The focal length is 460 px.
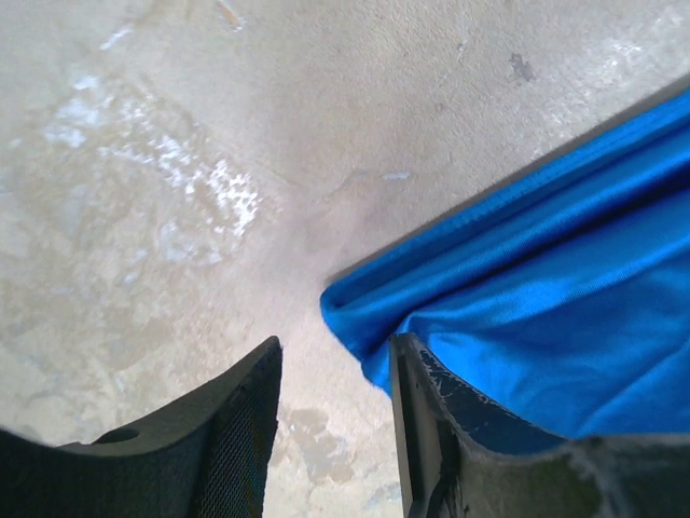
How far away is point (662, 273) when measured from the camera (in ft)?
0.557

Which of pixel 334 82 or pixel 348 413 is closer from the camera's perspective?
pixel 334 82

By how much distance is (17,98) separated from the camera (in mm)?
156

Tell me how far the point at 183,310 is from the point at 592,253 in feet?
0.527

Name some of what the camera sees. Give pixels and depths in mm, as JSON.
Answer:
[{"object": "napkin", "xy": [636, 324], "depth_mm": 181}]

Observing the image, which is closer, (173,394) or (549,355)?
(549,355)

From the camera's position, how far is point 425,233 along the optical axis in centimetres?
17.4

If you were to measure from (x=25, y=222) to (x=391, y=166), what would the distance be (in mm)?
138

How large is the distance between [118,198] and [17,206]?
1.49 inches

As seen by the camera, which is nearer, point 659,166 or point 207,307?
point 659,166

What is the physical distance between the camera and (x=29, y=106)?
157 millimetres

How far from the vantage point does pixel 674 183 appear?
155 millimetres

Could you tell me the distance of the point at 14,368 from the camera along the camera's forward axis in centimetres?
21.3

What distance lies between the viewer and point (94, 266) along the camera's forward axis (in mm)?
186

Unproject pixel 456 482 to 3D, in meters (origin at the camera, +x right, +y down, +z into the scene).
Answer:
(0.015, 0.031, 0.062)

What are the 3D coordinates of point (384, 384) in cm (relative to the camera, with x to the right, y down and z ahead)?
(1.7, 5.5, 20.2)

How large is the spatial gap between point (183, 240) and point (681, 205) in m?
0.179

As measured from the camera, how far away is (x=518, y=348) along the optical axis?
7.65 inches
